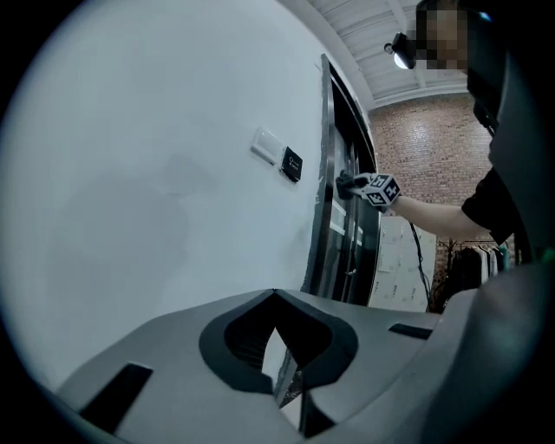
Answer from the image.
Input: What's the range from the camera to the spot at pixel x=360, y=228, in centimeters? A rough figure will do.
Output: 158 centimeters
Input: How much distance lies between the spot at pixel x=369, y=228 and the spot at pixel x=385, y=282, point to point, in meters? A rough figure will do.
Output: 0.83 meters
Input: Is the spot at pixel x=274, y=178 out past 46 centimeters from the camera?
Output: no
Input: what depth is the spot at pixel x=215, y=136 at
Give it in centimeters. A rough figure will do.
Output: 24 centimeters
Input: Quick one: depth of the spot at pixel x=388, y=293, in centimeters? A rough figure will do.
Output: 137 centimeters
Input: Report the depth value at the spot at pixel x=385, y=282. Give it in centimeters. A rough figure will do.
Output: 145 centimeters
